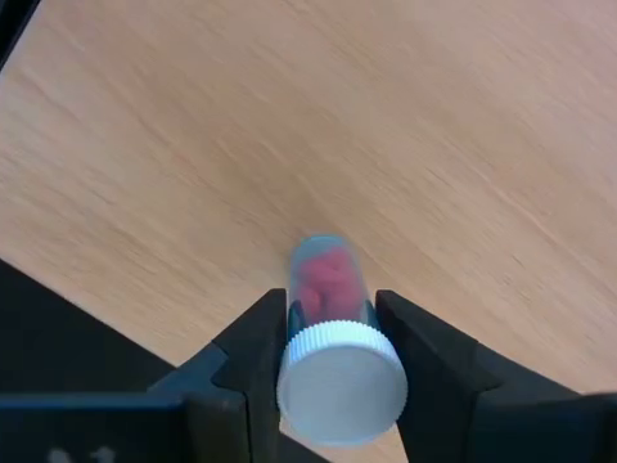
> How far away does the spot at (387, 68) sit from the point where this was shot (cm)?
13.2
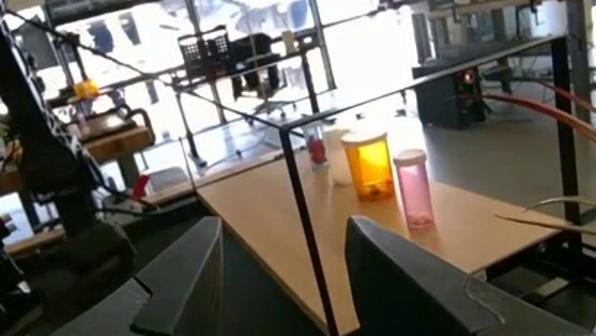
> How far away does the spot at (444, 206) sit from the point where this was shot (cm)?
44.2
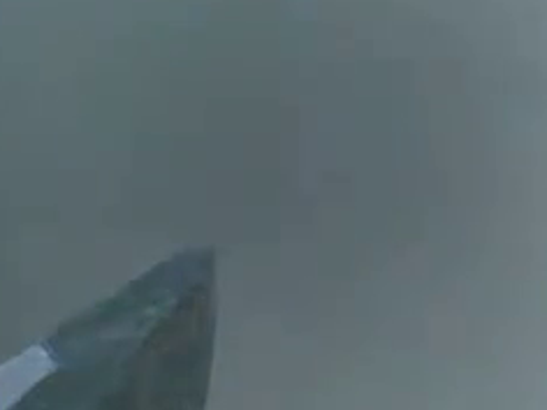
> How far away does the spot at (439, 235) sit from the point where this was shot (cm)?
19.1
